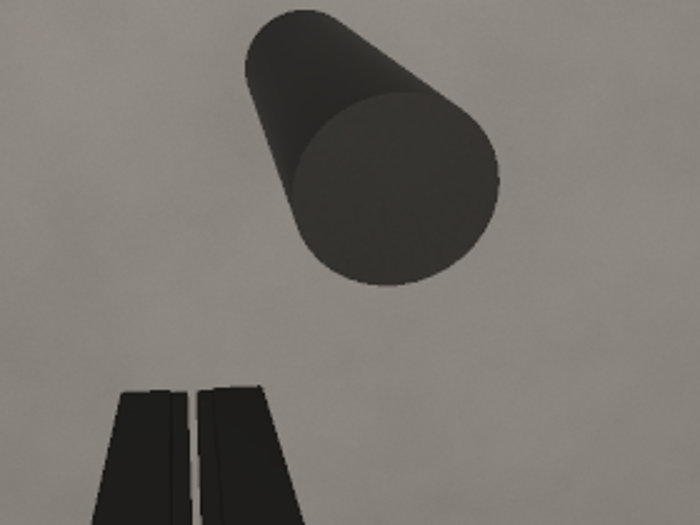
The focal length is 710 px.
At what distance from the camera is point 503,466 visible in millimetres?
223

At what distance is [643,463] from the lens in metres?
0.231

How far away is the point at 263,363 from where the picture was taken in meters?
0.192

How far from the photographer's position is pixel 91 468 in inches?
7.76

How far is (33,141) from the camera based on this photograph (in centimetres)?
15.2

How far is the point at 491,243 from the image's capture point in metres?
0.189

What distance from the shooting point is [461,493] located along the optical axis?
0.225 m

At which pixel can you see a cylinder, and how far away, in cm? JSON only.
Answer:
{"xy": [368, 153], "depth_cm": 8.9}

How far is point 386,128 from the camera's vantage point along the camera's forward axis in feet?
0.290
